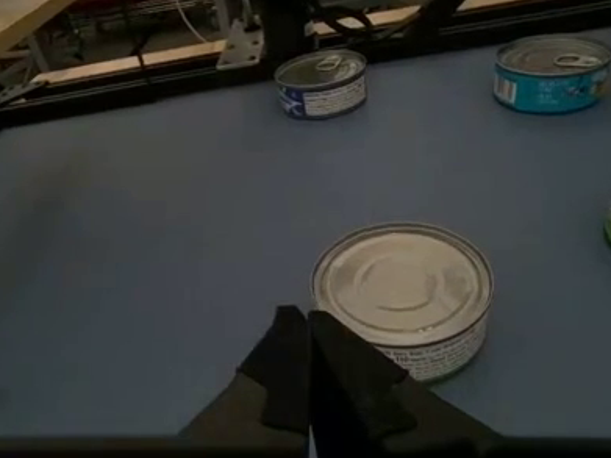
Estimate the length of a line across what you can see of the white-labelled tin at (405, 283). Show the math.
Physical span ~ 8.4 cm
Endpoints: (345, 238), (484, 342)
Apparent span = sqrt((484 - 345)**2 + (342 - 238)**2) = 174 px
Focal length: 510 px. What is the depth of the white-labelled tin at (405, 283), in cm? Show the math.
Depth = focal length * physical span / apparent span = 510 * 8.4 / 174 = 24.6 cm
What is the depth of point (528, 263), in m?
0.28
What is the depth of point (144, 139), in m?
0.50
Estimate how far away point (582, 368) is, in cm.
22.6
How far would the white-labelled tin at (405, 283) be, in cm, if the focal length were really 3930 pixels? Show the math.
Depth = focal length * physical span / apparent span = 3930 * 8.4 / 174 = 189.7 cm
